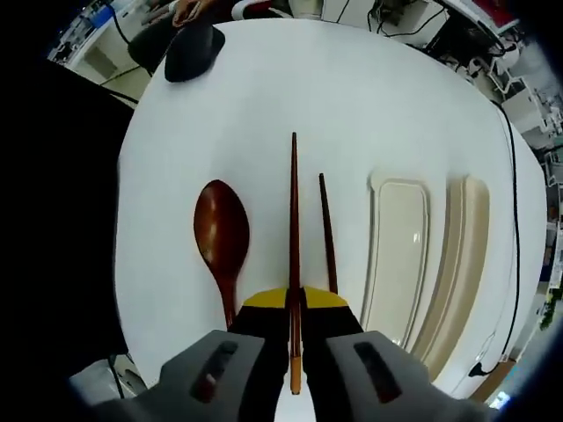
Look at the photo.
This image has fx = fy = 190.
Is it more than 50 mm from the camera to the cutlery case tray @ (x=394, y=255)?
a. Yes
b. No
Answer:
a
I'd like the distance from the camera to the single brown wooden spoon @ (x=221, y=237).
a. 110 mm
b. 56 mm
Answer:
a
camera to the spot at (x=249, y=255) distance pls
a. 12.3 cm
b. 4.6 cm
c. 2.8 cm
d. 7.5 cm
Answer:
a
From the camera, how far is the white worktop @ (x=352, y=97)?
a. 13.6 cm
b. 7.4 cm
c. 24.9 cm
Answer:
a
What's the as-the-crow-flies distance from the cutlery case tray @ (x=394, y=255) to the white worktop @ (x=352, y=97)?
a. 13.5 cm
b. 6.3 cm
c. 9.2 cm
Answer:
a
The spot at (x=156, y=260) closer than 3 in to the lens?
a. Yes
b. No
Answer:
b
